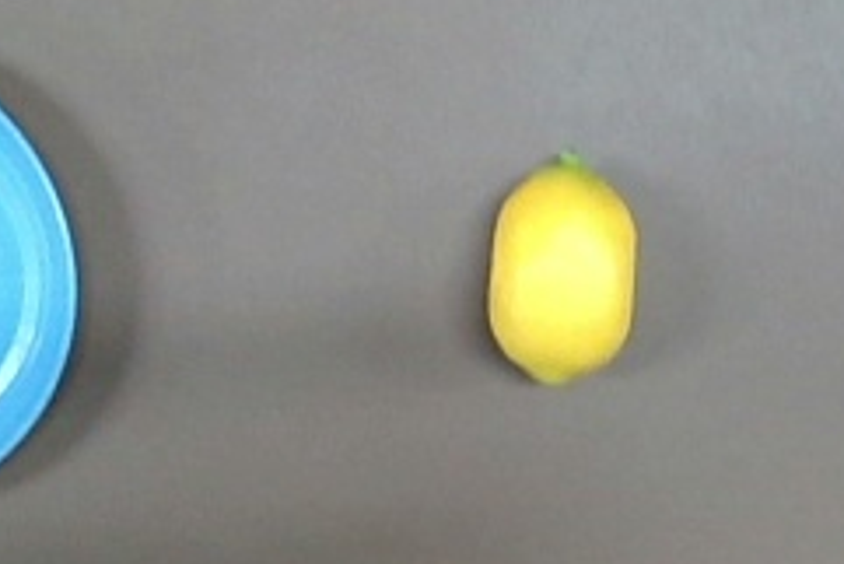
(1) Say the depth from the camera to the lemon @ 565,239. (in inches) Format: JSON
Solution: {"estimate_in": 20.5}
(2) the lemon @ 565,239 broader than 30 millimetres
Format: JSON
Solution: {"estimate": true}
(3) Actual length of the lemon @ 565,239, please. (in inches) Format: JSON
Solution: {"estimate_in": 3.6}
